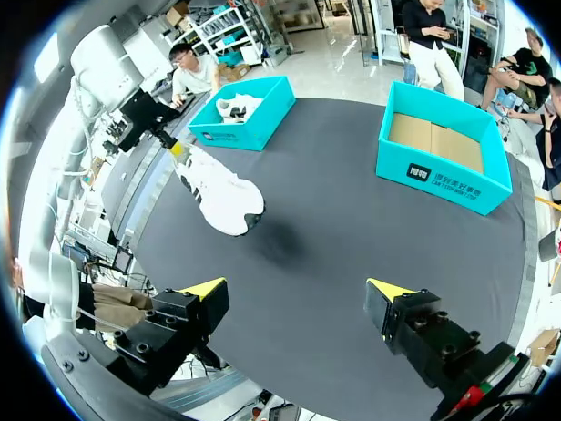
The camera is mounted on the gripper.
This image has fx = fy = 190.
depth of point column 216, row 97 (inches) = 30.8
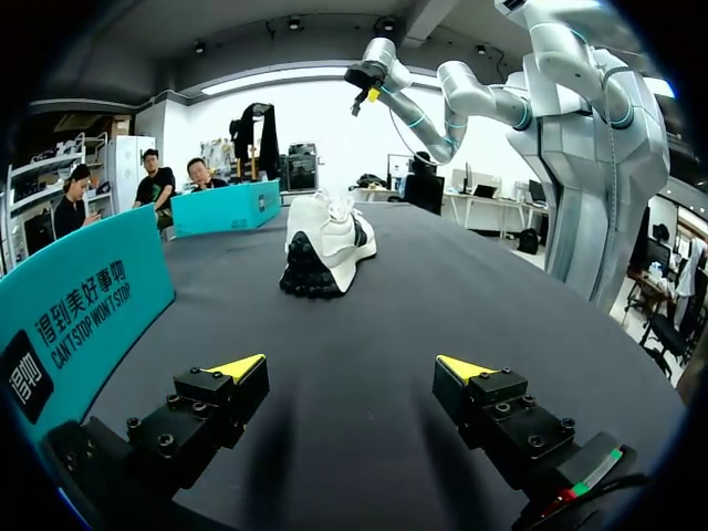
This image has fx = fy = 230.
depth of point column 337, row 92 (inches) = 107.9
